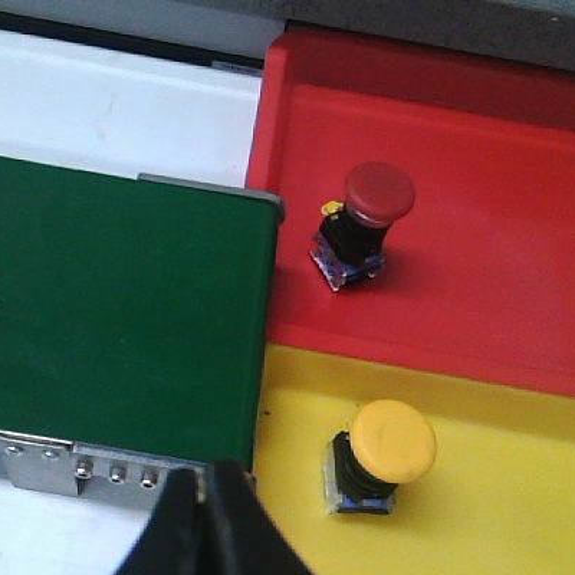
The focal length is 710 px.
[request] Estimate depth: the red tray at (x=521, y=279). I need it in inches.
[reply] 17.6in
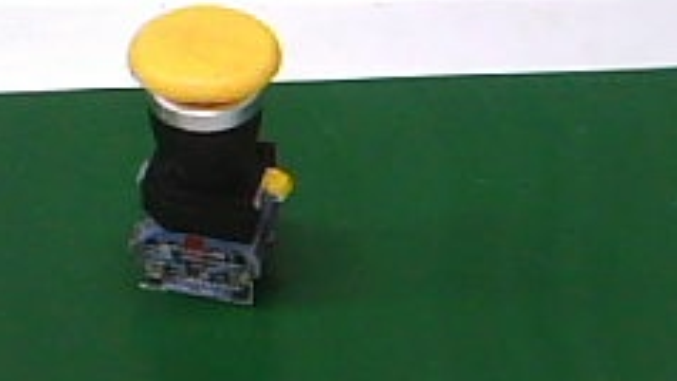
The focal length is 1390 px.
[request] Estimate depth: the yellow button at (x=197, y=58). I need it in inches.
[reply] 13.5in
